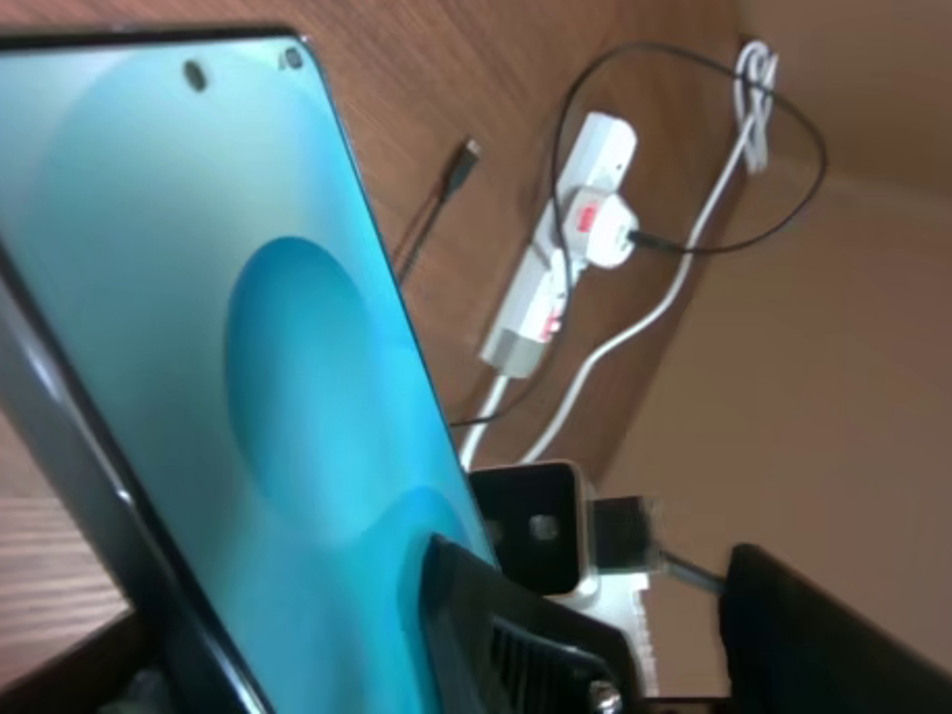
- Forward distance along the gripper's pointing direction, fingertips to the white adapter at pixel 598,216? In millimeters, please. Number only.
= 374
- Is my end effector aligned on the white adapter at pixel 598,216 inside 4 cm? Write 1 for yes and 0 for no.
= 0
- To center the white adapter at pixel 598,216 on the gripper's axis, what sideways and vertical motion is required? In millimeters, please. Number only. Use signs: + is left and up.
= [-69, -52]
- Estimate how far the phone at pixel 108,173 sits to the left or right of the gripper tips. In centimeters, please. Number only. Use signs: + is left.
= 3.6
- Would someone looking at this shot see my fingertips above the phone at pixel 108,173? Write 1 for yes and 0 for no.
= 0
